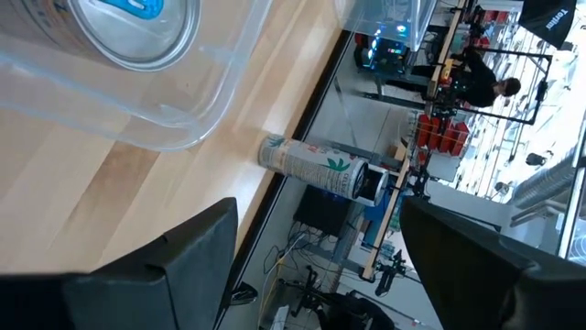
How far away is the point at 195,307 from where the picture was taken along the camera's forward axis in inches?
2.93

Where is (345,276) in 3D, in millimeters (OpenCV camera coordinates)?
(628, 1300, 3442)

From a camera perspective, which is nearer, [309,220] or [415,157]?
[309,220]

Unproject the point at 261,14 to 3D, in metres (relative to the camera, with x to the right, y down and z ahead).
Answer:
(-0.014, -0.071, 0.141)

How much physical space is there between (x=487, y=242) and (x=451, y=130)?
386.5 cm

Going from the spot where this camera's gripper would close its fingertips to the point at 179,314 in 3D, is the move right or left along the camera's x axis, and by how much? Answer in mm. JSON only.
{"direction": "left", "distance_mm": 36}

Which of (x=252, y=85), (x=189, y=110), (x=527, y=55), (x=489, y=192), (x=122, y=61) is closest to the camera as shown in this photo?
(x=122, y=61)

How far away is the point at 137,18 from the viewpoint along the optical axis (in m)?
0.10

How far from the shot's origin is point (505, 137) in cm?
357.4

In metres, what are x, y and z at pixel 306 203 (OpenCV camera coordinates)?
(0.147, 0.397, 2.967)

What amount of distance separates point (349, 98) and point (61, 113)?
10.644 feet

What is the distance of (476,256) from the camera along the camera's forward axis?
70 millimetres

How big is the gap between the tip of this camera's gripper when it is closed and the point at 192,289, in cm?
5.2

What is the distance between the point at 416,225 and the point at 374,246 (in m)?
2.92

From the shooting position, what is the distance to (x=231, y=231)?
0.10 meters

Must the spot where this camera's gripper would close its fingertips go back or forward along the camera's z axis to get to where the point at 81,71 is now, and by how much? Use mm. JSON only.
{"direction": "forward", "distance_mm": 105}

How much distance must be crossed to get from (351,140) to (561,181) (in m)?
2.35

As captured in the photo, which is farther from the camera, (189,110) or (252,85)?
(252,85)

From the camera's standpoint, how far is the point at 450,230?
0.262 ft

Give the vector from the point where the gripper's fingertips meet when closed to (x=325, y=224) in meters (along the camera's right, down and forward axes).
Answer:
(0.316, 0.558, 2.752)

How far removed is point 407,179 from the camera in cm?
321.3

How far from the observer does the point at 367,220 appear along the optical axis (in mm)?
3238

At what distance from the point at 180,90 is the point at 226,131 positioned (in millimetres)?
92

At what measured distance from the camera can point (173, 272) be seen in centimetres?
6.4

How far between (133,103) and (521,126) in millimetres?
4355

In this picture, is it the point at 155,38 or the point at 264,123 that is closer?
the point at 155,38

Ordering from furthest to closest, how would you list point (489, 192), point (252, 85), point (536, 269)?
point (489, 192) > point (252, 85) > point (536, 269)
